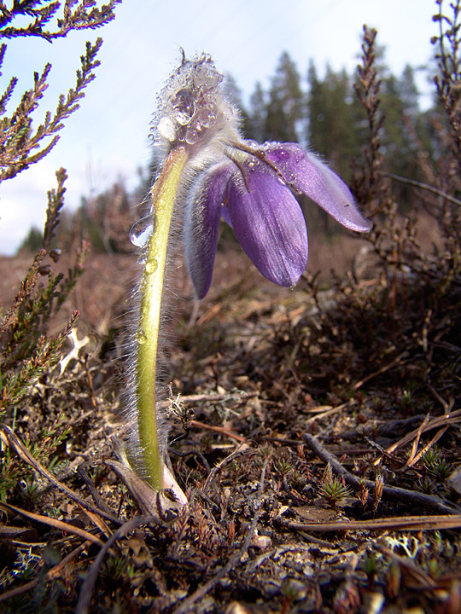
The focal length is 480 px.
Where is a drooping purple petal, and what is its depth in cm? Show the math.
Pixel: (205, 225)
Edges: (198, 297), (213, 167)
Apparent span = sqrt((213 - 198)^2 + (297 - 167)^2) = 131 px
Actual span: about 3.2 cm
Depth = focal length * actual span / apparent span = 480 * 3.2 / 131 = 11.7 cm
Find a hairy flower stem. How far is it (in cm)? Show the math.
Pixel: (154, 314)
Edges: (151, 485), (174, 150)
Apparent span = sqrt((174 - 151)^2 + (485 - 150)^2) = 336 px
Actual span: about 6.9 cm
Depth = focal length * actual span / apparent span = 480 * 6.9 / 336 = 9.9 cm
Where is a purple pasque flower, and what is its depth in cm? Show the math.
Pixel: (261, 209)
Edges: (184, 238), (343, 182)
Apparent span = sqrt((343 - 184)^2 + (238 - 182)^2) = 169 px
Actual span: about 3.9 cm
Depth = focal length * actual span / apparent span = 480 * 3.9 / 169 = 11.1 cm
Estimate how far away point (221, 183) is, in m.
0.114
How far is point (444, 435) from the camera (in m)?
0.112
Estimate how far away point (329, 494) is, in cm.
9.5
